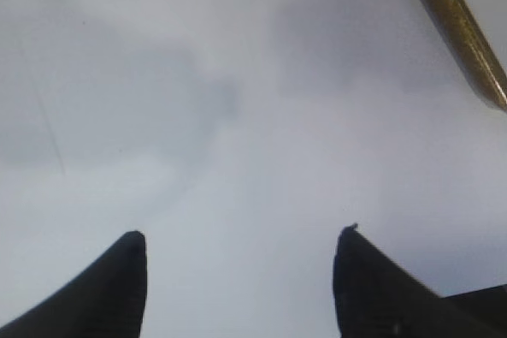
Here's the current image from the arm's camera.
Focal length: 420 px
In the end effector's frame, what is the left/right and up/down move toward the gold tube seen at (460, 31)? For a straight-on approach to the gold tube seen at (460, 31), shift the end effector 10.9 cm right and 5.2 cm up.
Tool tip moves 5 cm along its heading. Still short of the gold tube seen at (460, 31) afterwards? yes
